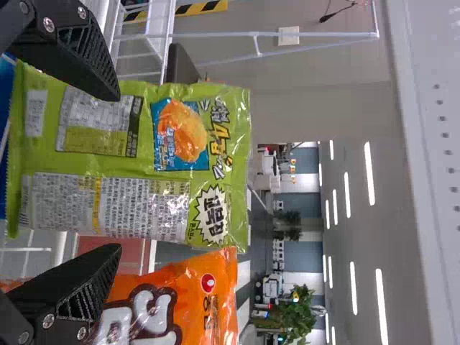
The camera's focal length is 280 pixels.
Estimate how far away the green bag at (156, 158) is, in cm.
24.8
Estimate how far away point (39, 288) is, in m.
0.10
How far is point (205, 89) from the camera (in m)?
0.28
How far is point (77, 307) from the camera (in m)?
0.11
